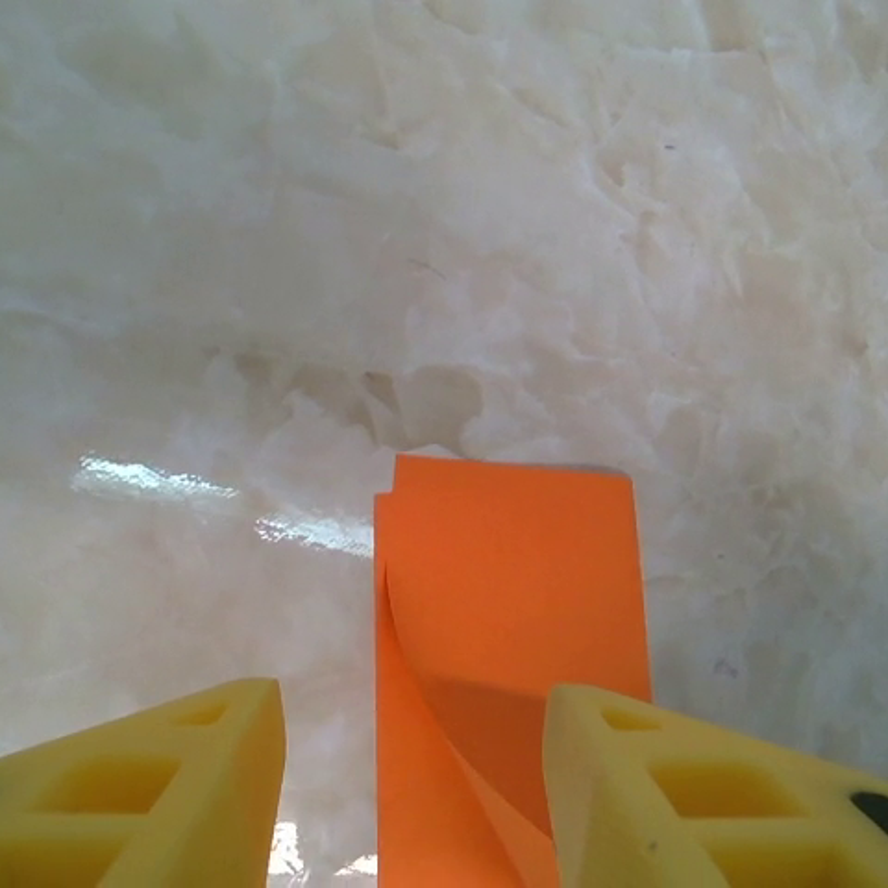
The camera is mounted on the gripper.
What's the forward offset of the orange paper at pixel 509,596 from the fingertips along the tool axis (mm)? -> about 116 mm
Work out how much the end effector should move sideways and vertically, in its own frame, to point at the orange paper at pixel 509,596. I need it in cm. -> right: 3 cm, then down: 7 cm
